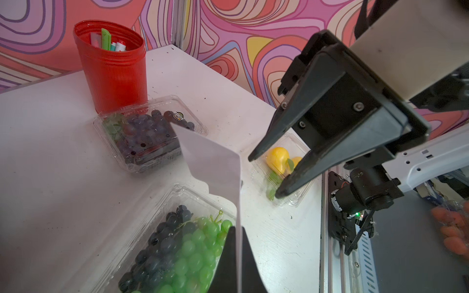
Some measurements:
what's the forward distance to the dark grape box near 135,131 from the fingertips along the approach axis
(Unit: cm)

About 21 centimetres along the axis.

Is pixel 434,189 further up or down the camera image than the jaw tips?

Pixel 434,189 is further up in the camera image.

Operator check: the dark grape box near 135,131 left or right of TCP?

Left!

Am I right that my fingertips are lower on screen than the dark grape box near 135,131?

Yes.

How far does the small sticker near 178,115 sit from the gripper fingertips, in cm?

Approximately 30 centimetres.

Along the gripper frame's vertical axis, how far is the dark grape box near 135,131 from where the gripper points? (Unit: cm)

Move 3 centimetres down.

